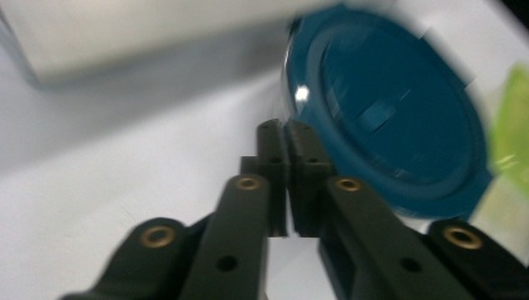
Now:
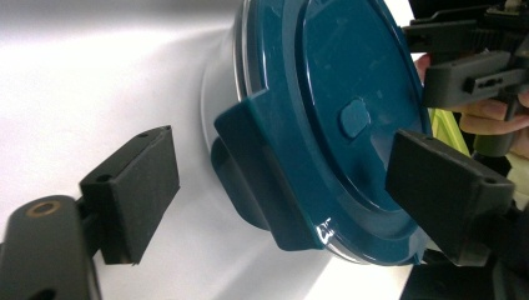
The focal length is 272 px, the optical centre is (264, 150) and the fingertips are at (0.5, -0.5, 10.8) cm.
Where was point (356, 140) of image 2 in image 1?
[378, 130]
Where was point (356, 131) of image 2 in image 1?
[378, 124]
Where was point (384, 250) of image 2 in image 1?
[424, 205]
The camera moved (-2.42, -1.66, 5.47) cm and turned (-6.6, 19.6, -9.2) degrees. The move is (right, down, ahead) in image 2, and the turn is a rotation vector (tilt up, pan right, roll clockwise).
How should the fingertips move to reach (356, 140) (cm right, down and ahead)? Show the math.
In image 1: (378, 130)
Lens distortion: small
Corrected for the turn = (378, 130) rotated by (6.6, -19.6, 9.2) degrees = (284, 111)
Parallax in x = 284 - 356 = -72 px
Pixels from centre = 284 - 264 = 20 px
Depth = (focal length × move right - pixels from centre × move ahead) / parallax = (272 × (-2.42) - 20 × 5.47) / (-72) = (-658.24 - 109.4) / (-72) = -767.64 / (-72) = 10.7 cm
Right of the camera = (x - centre x) × depth / focal length = (356 - 264) × 10.7 / 272 = 3.6 cm
Down from the camera = (y - centre y) × depth / focal length = (140 - 150) × 10.7 / 272 = -0.4 cm
Offset = (right, down, depth) - fingertips = (3.6, -0.4, 10.7) - (0.5, -0.5, 10.8) = (3.1, 0.1, -0.1) cm
Between the fingers? maybe
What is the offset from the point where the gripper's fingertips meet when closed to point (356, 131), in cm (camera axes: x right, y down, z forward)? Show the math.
In image 1: (378, 124)
Lens distortion: small
Corrected for the turn = (378, 124) rotated by (6.6, -19.6, 9.2) degrees = (285, 105)
Parallax in x = 285 - 356 = -71 px
Pixels from centre = 285 - 264 = 21 px
Depth = (focal length × move right - pixels from centre × move ahead) / parallax = (272 × (-2.42) - 21 × 5.47) / (-71) = (-658.24 - 114.87) / (-71) = -773.11 / (-71) = 10.9 cm
Right of the camera = (x - centre x) × depth / focal length = (356 - 264) × 10.9 / 272 = 3.7 cm
Down from the camera = (y - centre y) × depth / focal length = (131 - 150) × 10.9 / 272 = -0.8 cm
Offset = (right, down, depth) - fingertips = (3.7, -0.8, 10.9) - (0.5, -0.5, 10.8) = (3.2, -0.3, 0.1) cm
Between the fingers? maybe
